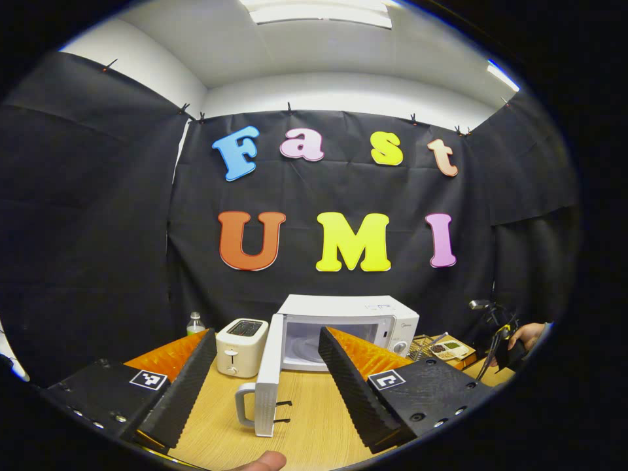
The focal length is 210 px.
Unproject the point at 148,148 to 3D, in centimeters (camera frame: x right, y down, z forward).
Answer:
(-79.2, -50.9, 70.8)

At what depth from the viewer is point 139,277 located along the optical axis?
0.671 metres

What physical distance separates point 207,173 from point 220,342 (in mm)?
933

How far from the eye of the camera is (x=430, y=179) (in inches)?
38.38

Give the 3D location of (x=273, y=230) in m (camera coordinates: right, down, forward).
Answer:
(-0.182, -0.025, 0.921)

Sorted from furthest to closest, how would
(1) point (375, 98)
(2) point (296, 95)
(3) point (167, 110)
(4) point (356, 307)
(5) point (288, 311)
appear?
(2) point (296, 95) > (1) point (375, 98) > (3) point (167, 110) > (4) point (356, 307) > (5) point (288, 311)

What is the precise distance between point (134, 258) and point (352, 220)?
1.008m

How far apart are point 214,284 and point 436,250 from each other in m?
1.069

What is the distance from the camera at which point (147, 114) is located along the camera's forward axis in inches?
25.58

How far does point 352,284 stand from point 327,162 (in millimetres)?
668

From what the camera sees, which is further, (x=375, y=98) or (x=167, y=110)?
(x=375, y=98)

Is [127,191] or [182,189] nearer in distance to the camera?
[127,191]

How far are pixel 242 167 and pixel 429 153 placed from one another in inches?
42.12

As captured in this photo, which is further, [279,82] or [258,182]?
[279,82]

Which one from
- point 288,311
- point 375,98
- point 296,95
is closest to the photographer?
point 288,311

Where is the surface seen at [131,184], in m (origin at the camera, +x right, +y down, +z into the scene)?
(-0.796, -0.271, 0.640)

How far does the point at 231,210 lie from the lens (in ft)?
3.065

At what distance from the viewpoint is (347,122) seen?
40.82 inches

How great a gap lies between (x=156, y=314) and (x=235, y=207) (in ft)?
2.415

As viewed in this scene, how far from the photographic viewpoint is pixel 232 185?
3.128ft

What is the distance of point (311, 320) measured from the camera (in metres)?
0.522

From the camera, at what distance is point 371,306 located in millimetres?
611

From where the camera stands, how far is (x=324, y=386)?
0.445 meters
